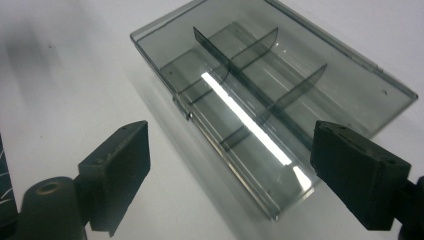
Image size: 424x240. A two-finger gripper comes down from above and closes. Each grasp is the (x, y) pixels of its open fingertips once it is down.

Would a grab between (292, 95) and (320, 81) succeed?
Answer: No

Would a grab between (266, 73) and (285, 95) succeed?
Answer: No

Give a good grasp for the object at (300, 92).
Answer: [[284, 88], [304, 109]]

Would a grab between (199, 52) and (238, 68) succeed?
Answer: No

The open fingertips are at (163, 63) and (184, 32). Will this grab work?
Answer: No

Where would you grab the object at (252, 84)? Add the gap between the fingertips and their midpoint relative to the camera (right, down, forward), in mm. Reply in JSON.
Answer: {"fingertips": [[228, 87], [233, 52]], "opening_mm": 43, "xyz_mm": [20, -50, 217]}

